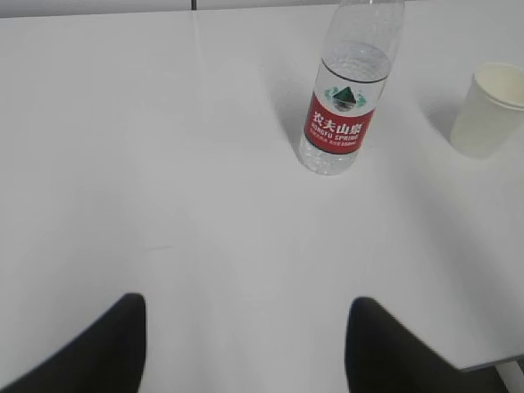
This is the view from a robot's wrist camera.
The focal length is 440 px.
<question>How far left or right, up or down, and forward or back must the fingertips move to reach the bottle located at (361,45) in cm? No need to be exact.</question>
<answer>9 right, 6 up, 28 forward</answer>
<question>lateral offset of the paper cup from the end effector's fingertips. Give it in cm. No need to be exact.</question>
<answer>25 right</answer>
<question>From the fingertips, how far forward (along the gripper axis) is the paper cup in cm? No need to be exact. Digits only.</question>
<answer>34</answer>
